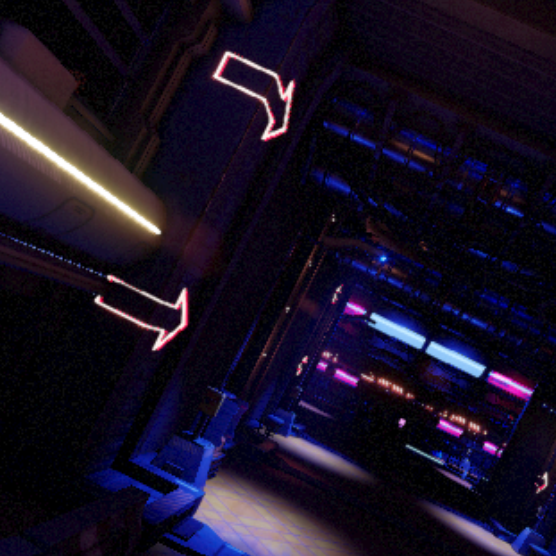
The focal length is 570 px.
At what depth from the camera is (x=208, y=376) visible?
47.9 ft

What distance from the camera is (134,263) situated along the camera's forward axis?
888 centimetres

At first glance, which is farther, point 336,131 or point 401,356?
point 401,356

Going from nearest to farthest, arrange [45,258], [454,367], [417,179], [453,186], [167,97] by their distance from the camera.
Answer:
[45,258] < [167,97] < [453,186] < [417,179] < [454,367]

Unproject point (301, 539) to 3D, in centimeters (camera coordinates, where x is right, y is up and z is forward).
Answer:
(53, -556, 1168)

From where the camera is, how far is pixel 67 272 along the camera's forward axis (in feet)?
25.5

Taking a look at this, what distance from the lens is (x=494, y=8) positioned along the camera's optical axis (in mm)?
8400

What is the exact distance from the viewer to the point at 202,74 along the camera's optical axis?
9.35 meters

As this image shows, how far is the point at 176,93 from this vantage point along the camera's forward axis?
9.36 meters

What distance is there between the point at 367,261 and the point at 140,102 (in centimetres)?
1423

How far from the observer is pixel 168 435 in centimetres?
1371

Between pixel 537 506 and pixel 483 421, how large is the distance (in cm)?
3130

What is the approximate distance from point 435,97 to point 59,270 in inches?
304

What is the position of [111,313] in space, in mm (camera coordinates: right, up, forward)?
(-2362, -585, 8867)

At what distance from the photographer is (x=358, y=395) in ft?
188

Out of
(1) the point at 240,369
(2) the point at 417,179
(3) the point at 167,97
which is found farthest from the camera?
(1) the point at 240,369

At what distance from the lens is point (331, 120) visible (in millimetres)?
12849

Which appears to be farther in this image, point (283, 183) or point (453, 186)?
point (283, 183)

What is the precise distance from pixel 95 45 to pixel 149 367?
4957 millimetres

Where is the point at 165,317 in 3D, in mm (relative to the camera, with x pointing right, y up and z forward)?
(-1787, -712, 9870)

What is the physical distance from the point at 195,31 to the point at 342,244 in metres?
4.71

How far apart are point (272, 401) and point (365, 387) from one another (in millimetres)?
33343

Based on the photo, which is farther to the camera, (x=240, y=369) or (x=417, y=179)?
(x=240, y=369)
